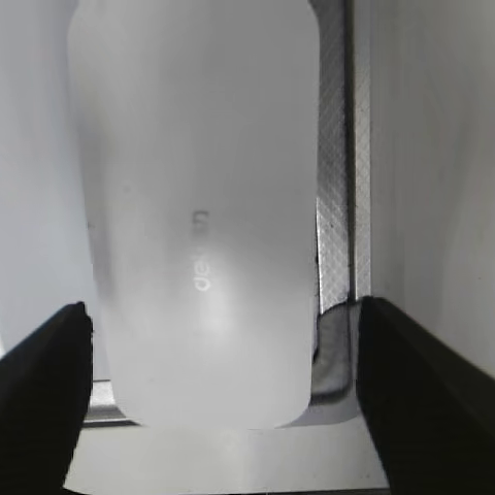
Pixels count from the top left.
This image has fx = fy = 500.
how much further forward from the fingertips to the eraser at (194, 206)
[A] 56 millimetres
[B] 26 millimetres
B
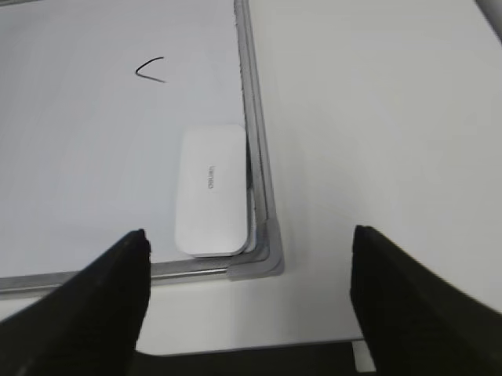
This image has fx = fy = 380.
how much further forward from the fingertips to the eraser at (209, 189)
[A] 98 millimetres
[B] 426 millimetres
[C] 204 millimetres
C
